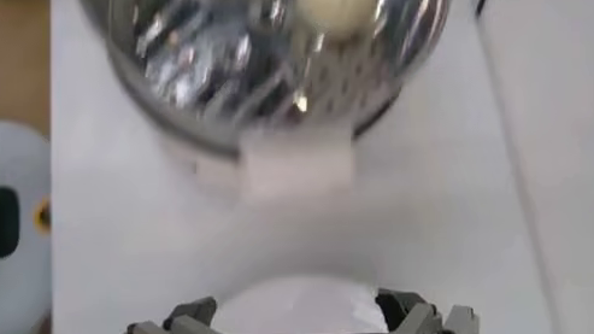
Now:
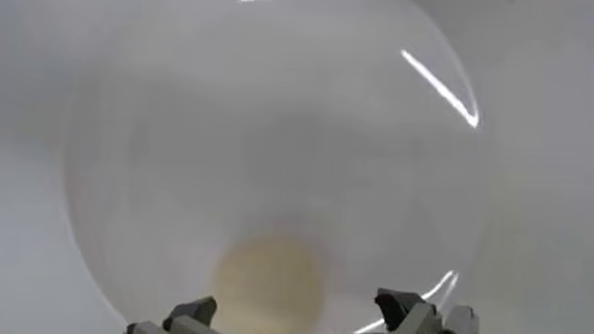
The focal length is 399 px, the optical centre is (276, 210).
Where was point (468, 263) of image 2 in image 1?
out of view
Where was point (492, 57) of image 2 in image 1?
[415, 280]
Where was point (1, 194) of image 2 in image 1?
out of view
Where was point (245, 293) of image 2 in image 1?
out of view
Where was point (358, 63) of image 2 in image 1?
[327, 326]
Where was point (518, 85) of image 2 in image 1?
[440, 293]
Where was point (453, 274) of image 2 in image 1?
out of view
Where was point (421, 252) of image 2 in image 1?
out of view
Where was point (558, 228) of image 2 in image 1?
out of view
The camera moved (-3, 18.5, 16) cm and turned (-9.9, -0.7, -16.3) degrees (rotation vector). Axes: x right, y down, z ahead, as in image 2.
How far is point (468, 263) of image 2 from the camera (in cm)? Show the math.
Same point in image 1: out of view, so can't triangulate
Estimated depth ≈ 32.8 cm
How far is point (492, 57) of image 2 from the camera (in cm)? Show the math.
Same point in image 1: (415, 280)
Lens distortion: small
Without the rotation = (415, 280) rotated by (9.9, 0.7, 16.3) degrees = (402, 247)
Disparity in y = 247 − 57 = 190 px
Pixels from centre = 247 − 210 = 37 px
Depth = (focal length × move down − pixels from centre × move ahead) / disparity = (399 × 18.5 − 37 × 16) / 190 = (7381.5 − 592) / 190 = 6789.5 / 190 = 35.7 cm
